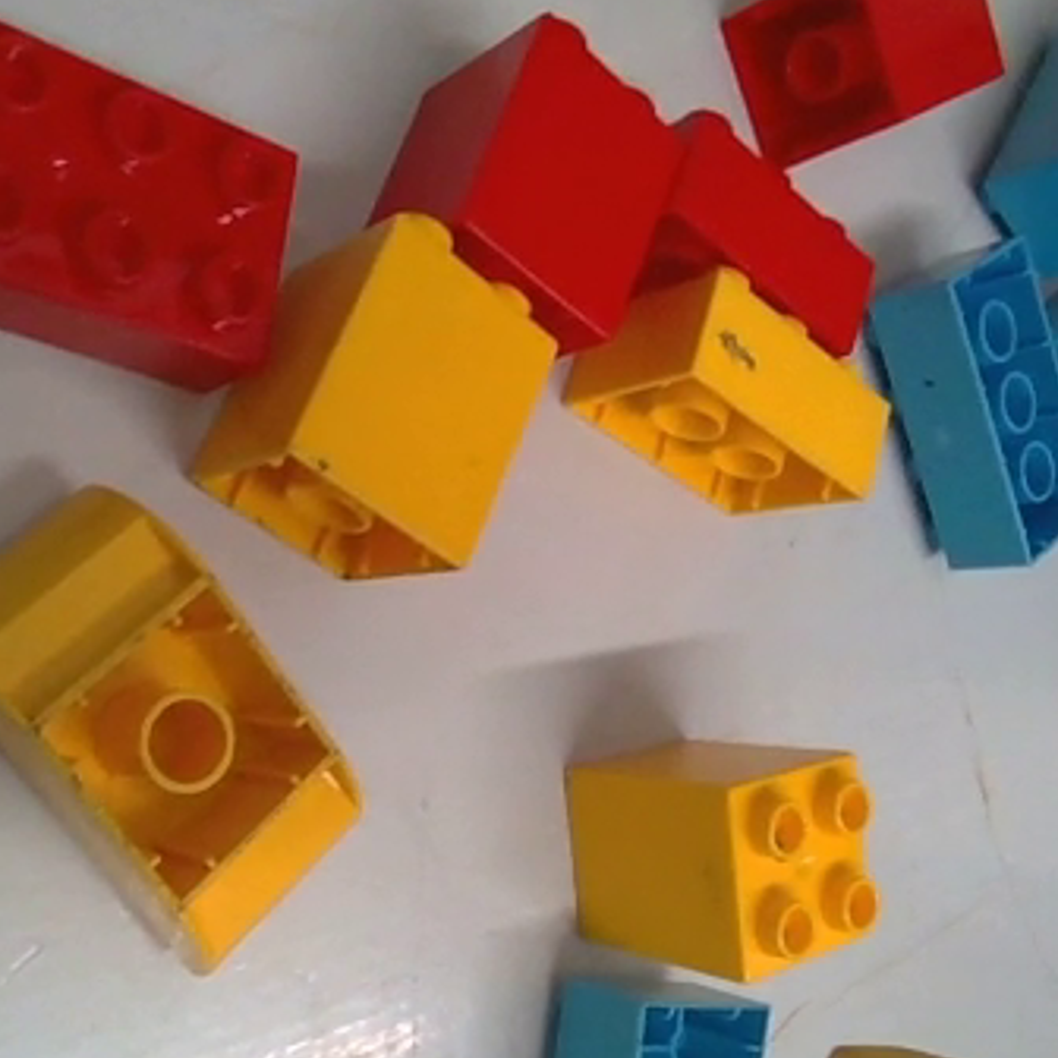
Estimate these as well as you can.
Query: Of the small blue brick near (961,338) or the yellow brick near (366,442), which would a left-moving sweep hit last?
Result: the yellow brick
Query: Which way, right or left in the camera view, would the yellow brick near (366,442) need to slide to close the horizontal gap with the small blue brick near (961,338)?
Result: right
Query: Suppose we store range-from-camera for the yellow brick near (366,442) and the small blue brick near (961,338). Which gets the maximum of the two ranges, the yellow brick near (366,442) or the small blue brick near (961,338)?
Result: the small blue brick
